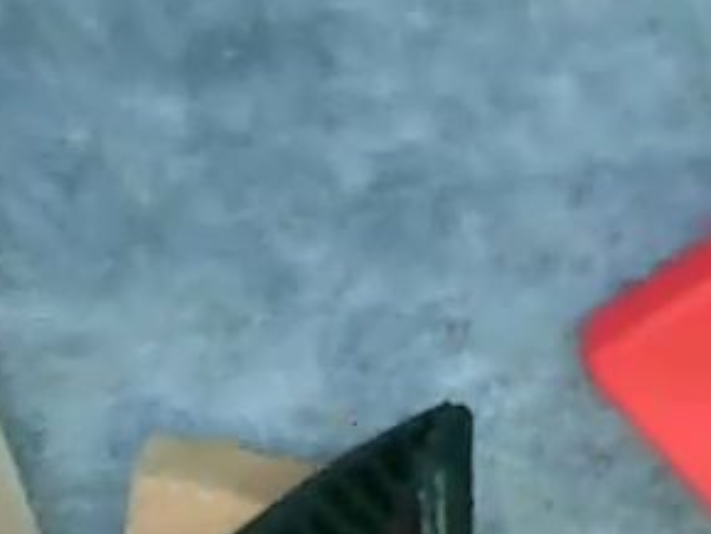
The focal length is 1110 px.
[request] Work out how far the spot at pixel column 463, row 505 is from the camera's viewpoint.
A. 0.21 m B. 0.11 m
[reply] B
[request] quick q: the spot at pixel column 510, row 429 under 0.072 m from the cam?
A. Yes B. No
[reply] B
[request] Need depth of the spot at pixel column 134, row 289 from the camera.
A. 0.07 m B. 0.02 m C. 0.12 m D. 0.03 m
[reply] C
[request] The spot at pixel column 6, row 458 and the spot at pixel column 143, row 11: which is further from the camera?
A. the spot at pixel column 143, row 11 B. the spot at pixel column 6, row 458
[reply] B
